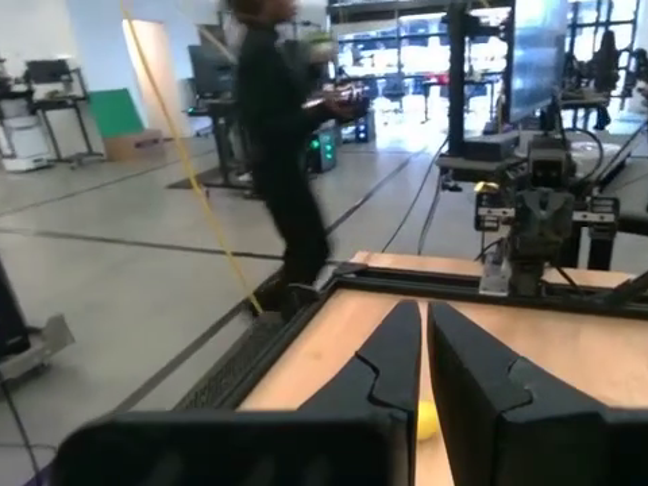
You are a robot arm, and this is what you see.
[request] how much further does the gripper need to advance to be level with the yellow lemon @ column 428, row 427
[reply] 30.7 cm.
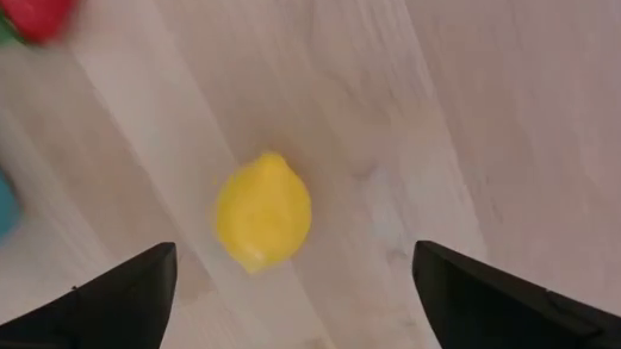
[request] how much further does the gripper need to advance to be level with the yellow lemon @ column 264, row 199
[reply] 5.2 cm.
